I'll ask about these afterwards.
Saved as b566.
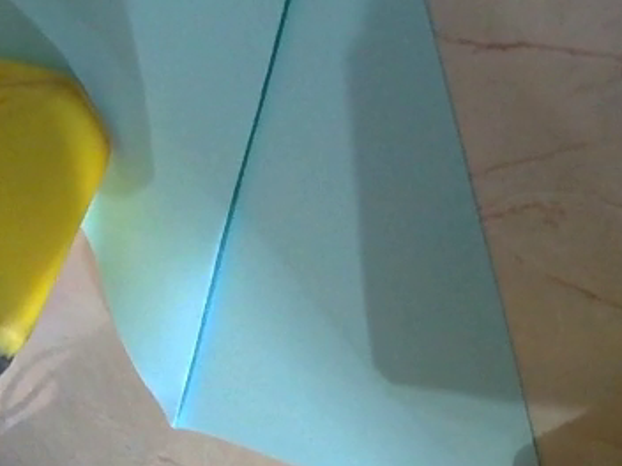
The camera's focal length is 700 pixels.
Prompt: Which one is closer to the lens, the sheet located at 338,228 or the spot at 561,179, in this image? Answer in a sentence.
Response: It's the spot at 561,179.

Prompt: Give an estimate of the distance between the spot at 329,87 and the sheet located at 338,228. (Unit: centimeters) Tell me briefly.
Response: Looks like 2 centimeters.

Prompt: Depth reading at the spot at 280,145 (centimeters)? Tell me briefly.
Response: Roughly 9 centimeters.

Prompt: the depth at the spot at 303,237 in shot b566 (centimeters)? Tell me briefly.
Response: 10 centimeters or so.

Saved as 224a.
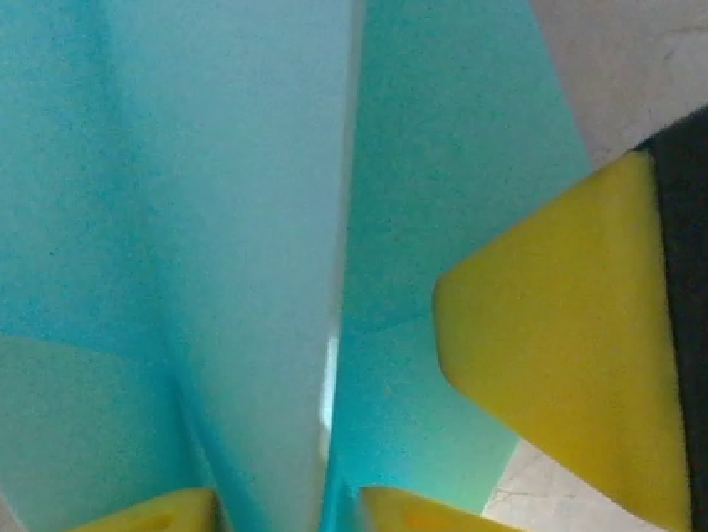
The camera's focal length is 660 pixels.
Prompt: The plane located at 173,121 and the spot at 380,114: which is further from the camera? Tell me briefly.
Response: The spot at 380,114.

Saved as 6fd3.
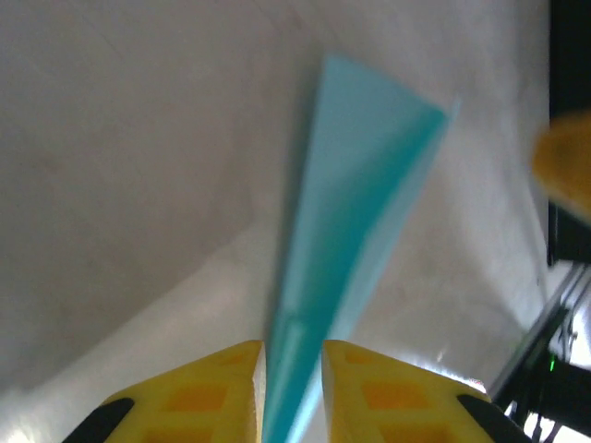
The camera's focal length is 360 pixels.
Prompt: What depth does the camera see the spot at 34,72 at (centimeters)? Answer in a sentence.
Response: It's roughly 9 centimeters from the lens.

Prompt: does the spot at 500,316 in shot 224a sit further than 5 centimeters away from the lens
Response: yes

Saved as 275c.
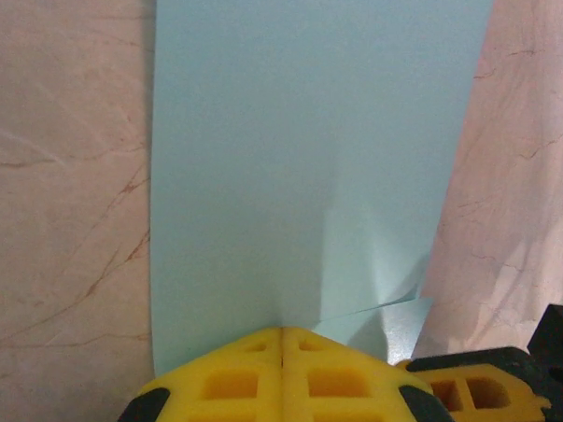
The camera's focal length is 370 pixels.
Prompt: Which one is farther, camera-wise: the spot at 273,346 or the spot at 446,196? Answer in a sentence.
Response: I'd go with the spot at 446,196.

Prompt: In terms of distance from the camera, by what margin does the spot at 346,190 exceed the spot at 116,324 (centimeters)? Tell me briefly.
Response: Something like 3 centimeters.

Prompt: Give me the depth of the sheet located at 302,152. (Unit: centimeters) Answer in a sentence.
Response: It's about 8 centimeters away.

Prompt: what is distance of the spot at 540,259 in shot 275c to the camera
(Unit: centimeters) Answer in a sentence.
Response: It's roughly 24 centimeters from the lens.

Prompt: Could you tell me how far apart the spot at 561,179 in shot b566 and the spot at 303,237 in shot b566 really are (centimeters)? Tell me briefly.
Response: Around 4 centimeters, point to point.

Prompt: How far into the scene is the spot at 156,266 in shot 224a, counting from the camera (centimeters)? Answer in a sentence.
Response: It's about 10 centimeters away.

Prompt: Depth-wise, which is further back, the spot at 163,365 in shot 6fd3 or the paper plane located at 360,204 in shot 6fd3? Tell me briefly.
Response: Probably the paper plane located at 360,204 in shot 6fd3.

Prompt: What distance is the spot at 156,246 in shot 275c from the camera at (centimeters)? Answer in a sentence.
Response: The depth is 7 centimeters.

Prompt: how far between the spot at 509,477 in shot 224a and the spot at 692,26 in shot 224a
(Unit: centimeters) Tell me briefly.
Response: Estimated: 10 centimeters.

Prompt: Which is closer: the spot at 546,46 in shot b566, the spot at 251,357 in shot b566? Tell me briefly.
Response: The spot at 546,46 in shot b566, it seems.

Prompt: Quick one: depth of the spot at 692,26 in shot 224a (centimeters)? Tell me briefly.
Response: Around 14 centimeters.

